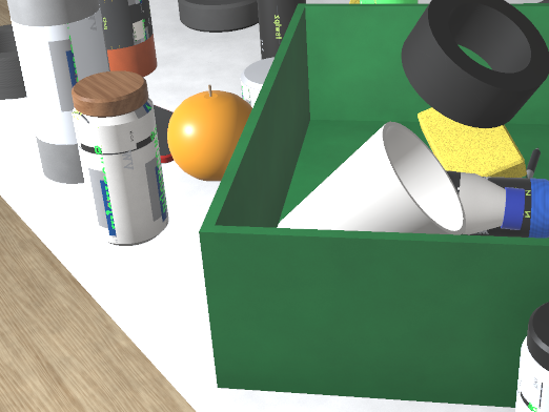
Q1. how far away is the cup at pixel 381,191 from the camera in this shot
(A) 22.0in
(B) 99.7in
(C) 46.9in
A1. A

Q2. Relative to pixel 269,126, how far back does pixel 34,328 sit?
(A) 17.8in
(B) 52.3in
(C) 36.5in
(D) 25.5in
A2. B

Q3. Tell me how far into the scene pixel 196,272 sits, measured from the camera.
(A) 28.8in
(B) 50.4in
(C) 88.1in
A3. A

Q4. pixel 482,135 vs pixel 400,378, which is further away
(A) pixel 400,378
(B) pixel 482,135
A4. B

